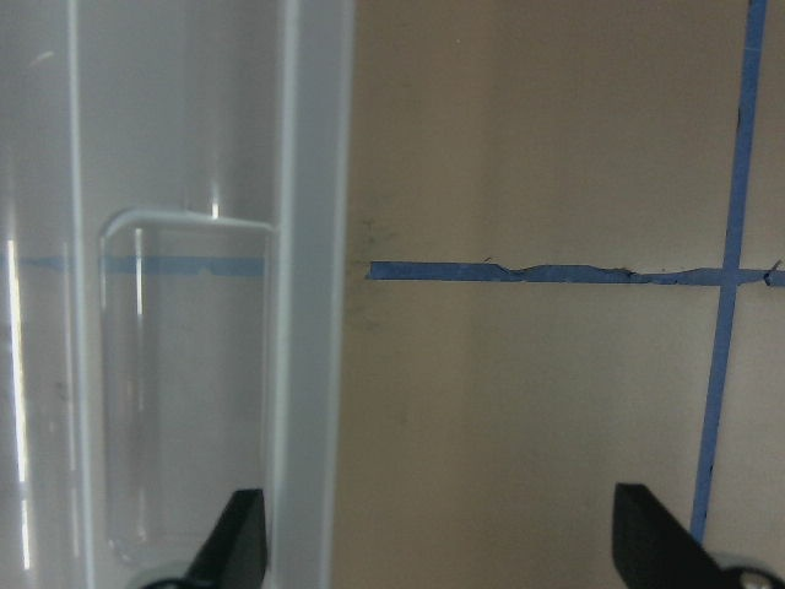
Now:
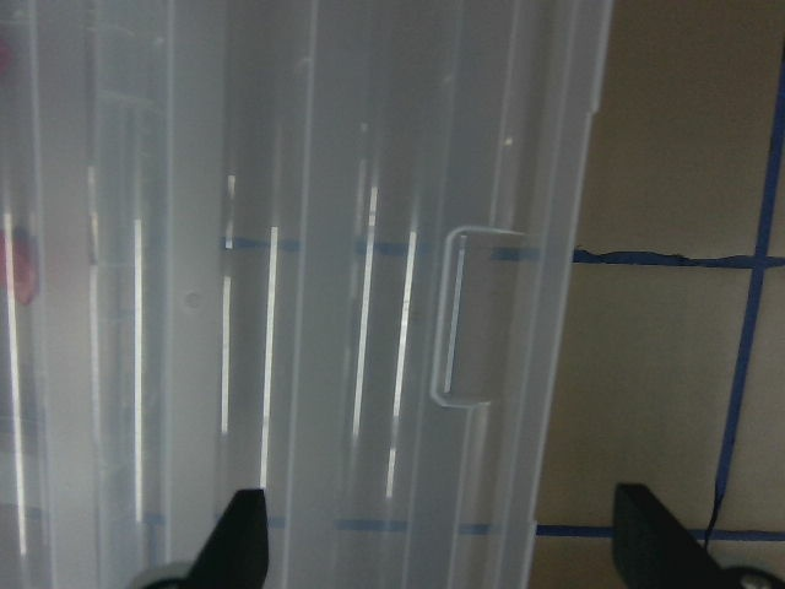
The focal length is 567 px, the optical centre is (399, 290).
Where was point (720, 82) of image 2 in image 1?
[668, 34]
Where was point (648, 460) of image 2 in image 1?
[595, 546]
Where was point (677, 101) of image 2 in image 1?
[613, 59]
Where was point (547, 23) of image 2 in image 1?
out of view
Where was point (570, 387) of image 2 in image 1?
[487, 451]
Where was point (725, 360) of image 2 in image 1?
[690, 408]
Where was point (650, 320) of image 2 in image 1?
[590, 358]
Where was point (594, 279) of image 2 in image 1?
[511, 303]
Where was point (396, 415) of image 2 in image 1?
hidden
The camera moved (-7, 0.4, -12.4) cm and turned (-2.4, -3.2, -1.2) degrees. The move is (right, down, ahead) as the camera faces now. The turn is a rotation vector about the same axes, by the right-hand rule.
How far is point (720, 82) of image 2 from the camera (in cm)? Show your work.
Match in image 1: (668, 34)
Lens distortion: small
With the camera's turn undone = (668, 34) rotated by (2.4, 3.2, 1.2) degrees = (720, 3)
Shift in y = 3 - 82 = -79 px
Pixels from centre = 3 - 290 = -287 px
Depth = (focal length * move down - pixels from centre * move ahead) / shift = (567 * 0.4 - (-287) * (-12.4)) / (-79) = (226.8 - 3558.8) / (-79) = -3332 / (-79) = 42.2 cm
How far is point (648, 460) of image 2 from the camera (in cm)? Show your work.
Match in image 1: (595, 546)
Lens distortion: small
With the camera's turn undone = (595, 546) rotated by (2.4, 3.2, 1.2) degrees = (622, 527)
Shift in y = 527 - 460 = 67 px
Pixels from centre = 527 - 290 = 237 px
Depth = (focal length * move down - pixels from centre * move ahead) / shift = (567 * 0.4 - 237 * (-12.4)) / 67 = (226.8 - (-2938.8)) / 67 = 3165.6 / 67 = 47.2 cm
